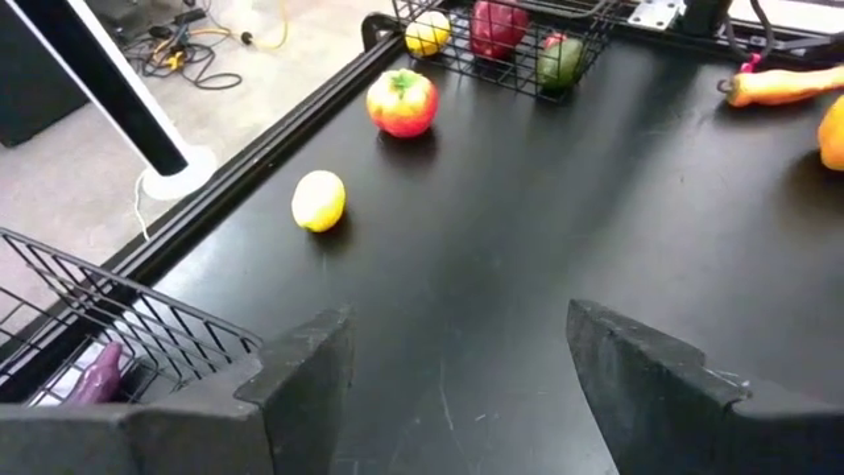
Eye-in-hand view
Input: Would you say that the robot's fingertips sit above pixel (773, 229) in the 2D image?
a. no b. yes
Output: a
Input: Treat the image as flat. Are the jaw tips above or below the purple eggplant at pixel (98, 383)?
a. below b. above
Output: b
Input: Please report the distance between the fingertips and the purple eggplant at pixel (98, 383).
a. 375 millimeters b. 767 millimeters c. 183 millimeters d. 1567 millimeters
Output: a
